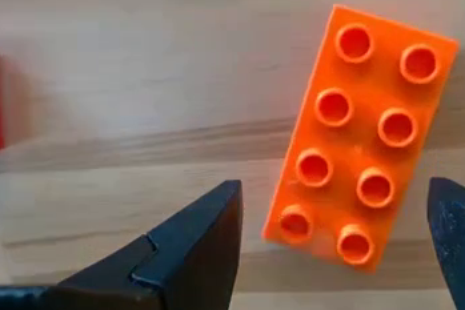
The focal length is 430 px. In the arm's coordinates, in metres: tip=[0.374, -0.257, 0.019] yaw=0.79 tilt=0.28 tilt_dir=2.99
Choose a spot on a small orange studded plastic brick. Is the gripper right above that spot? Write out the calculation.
Small orange studded plastic brick: pixel (361, 135)
Spot straight below the gripper: (341, 191)
Offset right in the picture: about 0.005 m
Offset up in the picture: about 0.015 m
Picture right, in the arm's axes = (cos(yaw), sin(yaw)) = (cos(0.79), sin(0.79)) = (0.704, 0.710)
Picture up, in the arm's axes = (-sin(yaw), cos(yaw)) = (-0.710, 0.704)
Move = offset right * picture right + offset up * picture up = 0.005 * (0.704, 0.710) + 0.015 * (-0.710, 0.704) = (-0.007, 0.014) m
New position = tip + move = (0.374, -0.257) + (-0.007, 0.014) = (0.367, -0.243) m
Distance to move = sqrt((-0.007)^2 + 0.014^2) = 0.016 m
Lined up (within 0.02 m)? 0.016 < 0.02, so yes
